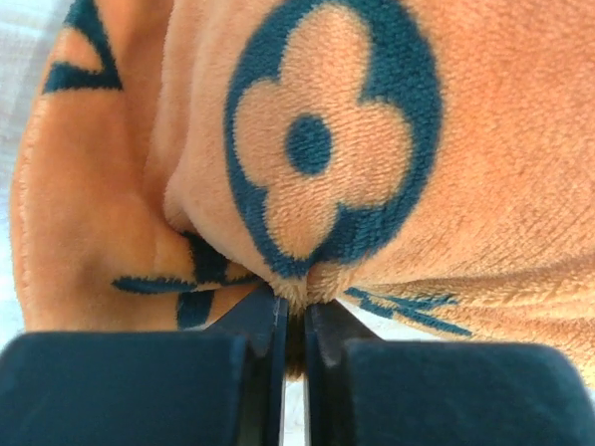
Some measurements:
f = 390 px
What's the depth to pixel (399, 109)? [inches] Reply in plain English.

Maybe 3.4 in.

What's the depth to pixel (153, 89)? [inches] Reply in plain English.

Maybe 4.9 in.

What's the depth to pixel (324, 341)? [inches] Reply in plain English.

Maybe 3.0 in.

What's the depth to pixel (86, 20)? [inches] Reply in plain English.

Maybe 4.4 in.

